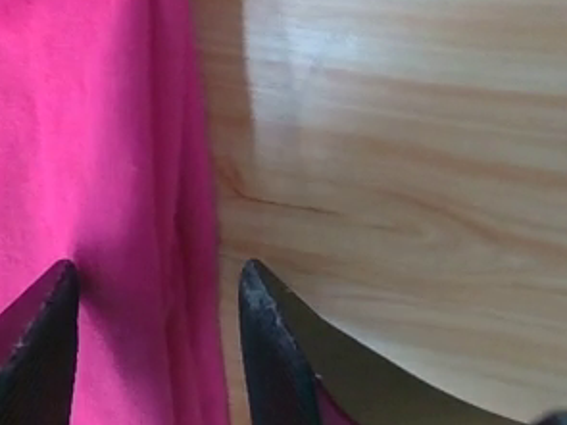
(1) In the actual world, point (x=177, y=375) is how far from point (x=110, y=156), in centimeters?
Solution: 4.7 cm
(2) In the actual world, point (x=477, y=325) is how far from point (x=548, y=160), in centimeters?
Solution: 3.2 cm
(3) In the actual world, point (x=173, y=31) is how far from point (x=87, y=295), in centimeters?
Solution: 5.2 cm
